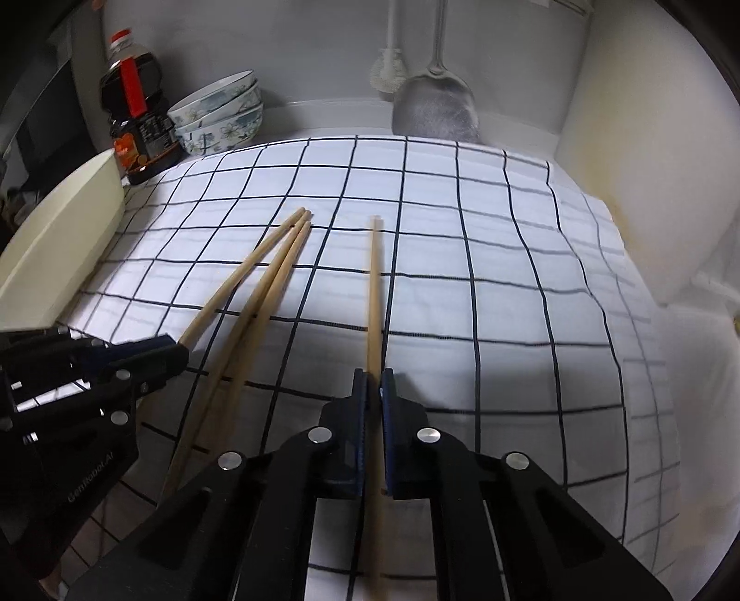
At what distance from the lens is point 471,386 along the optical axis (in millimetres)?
128

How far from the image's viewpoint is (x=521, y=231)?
19.4 centimetres

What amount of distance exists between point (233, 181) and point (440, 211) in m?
0.19

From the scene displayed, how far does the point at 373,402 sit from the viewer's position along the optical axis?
12.1 cm

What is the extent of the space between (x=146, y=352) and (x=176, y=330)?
0.157ft

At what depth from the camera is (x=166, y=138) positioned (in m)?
0.27

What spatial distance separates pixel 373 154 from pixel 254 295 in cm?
16.8

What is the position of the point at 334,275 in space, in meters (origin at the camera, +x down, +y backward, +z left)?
(-0.024, -0.167, 0.022)

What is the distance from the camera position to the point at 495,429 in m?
0.12

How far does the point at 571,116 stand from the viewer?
0.24 m

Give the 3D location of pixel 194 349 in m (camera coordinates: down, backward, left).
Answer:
(0.019, -0.137, 0.099)

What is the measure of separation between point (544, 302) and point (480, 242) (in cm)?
6.1

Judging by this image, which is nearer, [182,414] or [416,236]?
[182,414]

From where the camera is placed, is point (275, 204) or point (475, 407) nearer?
point (475, 407)

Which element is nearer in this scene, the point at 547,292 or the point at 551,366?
the point at 551,366

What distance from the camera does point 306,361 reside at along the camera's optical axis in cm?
13.6

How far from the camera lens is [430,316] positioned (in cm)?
15.0

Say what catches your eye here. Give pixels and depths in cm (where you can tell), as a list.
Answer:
- cream wall [648,162]
- separate chopstick [374,287]: 16.1 cm
